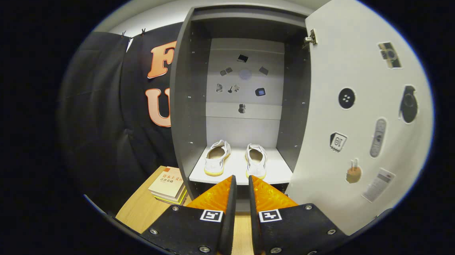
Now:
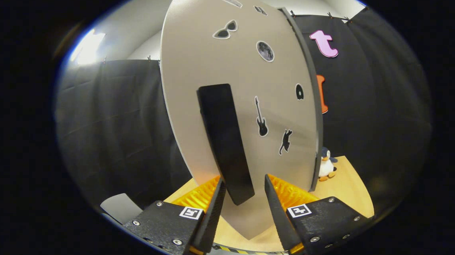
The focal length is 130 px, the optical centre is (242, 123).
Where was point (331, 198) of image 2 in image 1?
on the gripper
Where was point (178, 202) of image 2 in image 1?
on the gripper
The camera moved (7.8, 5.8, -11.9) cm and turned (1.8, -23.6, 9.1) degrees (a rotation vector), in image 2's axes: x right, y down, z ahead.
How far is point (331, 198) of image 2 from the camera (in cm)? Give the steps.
In image 1: it moves with the camera, so can't triangulate
Depth by eye ≈ 6.4 cm
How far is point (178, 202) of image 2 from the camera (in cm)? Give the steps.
In image 1: it moves with the camera, so can't triangulate
Depth by eye ≈ 7.9 cm
